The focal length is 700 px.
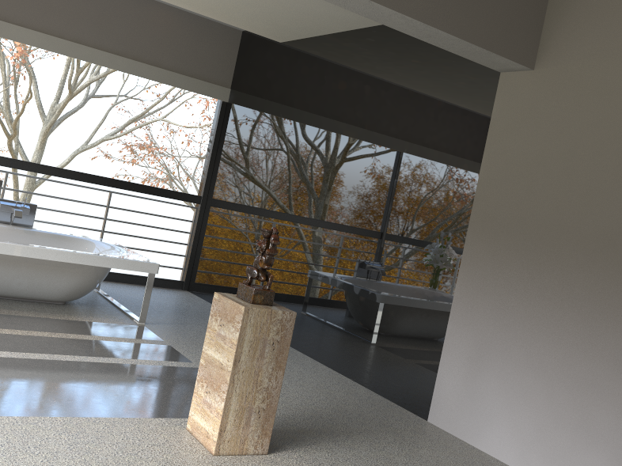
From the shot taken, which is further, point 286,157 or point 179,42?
point 179,42

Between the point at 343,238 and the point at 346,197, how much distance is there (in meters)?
0.34

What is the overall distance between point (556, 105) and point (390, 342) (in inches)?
77.6

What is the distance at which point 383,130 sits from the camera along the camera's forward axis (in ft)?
17.9

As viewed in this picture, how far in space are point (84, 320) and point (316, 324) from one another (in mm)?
1838

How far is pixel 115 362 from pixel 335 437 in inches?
58.7

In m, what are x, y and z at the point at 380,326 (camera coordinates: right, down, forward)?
(0.50, 0.68, 5.13)

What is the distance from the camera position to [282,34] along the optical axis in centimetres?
670

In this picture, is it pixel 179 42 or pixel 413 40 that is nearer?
pixel 413 40

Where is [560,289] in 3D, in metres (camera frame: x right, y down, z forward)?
(1.39, 0.32, 3.93)

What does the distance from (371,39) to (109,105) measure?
4429mm

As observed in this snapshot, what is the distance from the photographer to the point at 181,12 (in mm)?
7420

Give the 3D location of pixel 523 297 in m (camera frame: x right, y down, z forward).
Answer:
(1.24, 0.37, 4.13)

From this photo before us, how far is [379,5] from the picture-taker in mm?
3651

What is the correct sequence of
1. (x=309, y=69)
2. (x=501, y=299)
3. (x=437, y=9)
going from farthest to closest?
(x=309, y=69)
(x=501, y=299)
(x=437, y=9)

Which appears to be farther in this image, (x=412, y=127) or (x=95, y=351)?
(x=412, y=127)

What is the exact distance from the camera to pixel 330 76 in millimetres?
6191

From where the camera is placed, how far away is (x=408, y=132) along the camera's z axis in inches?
205

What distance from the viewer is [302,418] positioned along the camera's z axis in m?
4.10

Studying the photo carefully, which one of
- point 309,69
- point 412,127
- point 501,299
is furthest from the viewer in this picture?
point 309,69

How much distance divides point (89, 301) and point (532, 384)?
12.7 ft

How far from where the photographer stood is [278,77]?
6.96m

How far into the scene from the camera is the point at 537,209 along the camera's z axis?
4.14 meters
